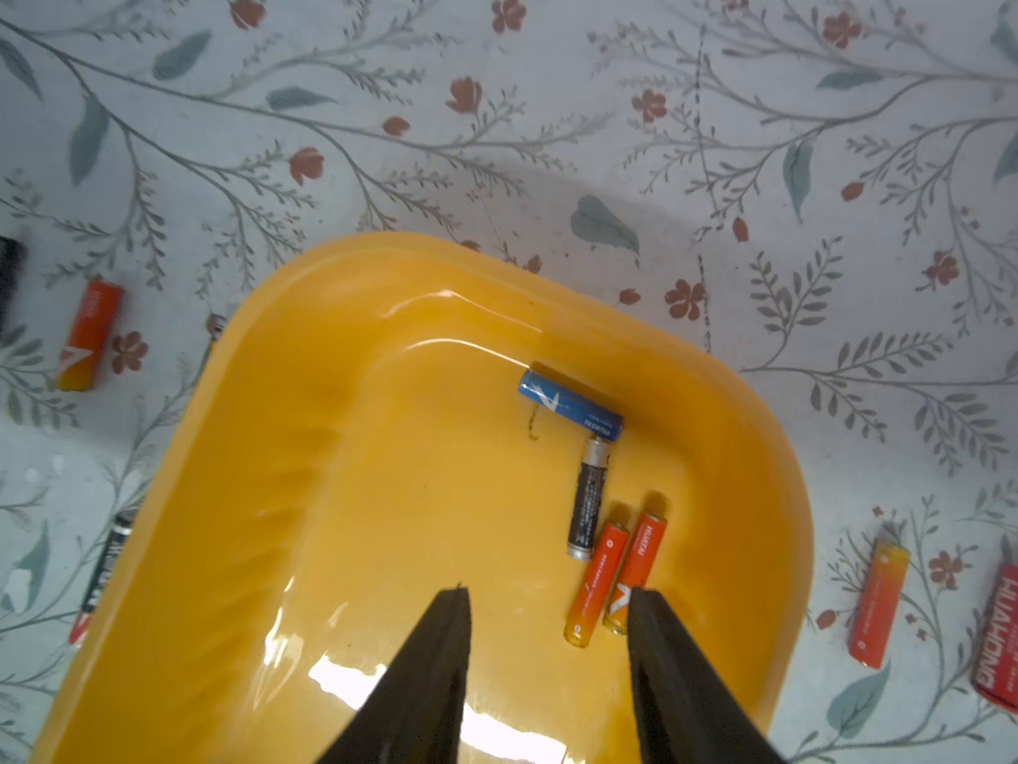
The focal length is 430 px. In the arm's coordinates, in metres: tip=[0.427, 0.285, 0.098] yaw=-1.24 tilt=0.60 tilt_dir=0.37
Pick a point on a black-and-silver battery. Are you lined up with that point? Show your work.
Black-and-silver battery: at (592, 473)
Where the gripper would land if lowered straight down: (554, 536)
Gap right in the image ≈ 0.015 m
Gap up in the image ≈ 0.025 m
Image right, in the arm's axes = (cos(yaw), sin(yaw)) = (cos(-1.24), sin(-1.24)) = (0.325, -0.946)
Image up, in the arm's axes = (-sin(yaw), cos(yaw)) = (0.946, 0.325)
Move = gap right × image right + gap up × image up = 0.015 × (0.325, -0.946) + 0.025 × (0.946, 0.325) = (0.029, -0.006) m
Target = tip + move = (0.427, 0.285) + (0.029, -0.006) = (0.456, 0.279) m
Length of the move = √(0.029² + (-0.006)²) = 0.030 m
Lined up (within 0.02 m)? 0.030 ≥ 0.02, so no
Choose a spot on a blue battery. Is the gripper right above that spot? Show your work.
Blue battery: at (554, 396)
Where the gripper would land if lowered straight down: (554, 536)
Gap right in the image ≈ -0.001 m
Gap up in the image ≈ 0.052 m
Image right, in the arm's axes = (cos(yaw), sin(yaw)) = (cos(-1.24), sin(-1.24)) = (0.325, -0.946)
Image up, in the arm's axes = (-sin(yaw), cos(yaw)) = (0.946, 0.325)
Move = gap right × image right + gap up × image up = -0.001 × (0.325, -0.946) + 0.052 × (0.946, 0.325) = (0.049, 0.018) m
Target = tip + move = (0.427, 0.285) + (0.049, 0.018) = (0.476, 0.303) m
Length of the move = √(0.049² + 0.018²) = 0.052 m
Lined up (within 0.02 m)? 0.052 ≥ 0.02, so no
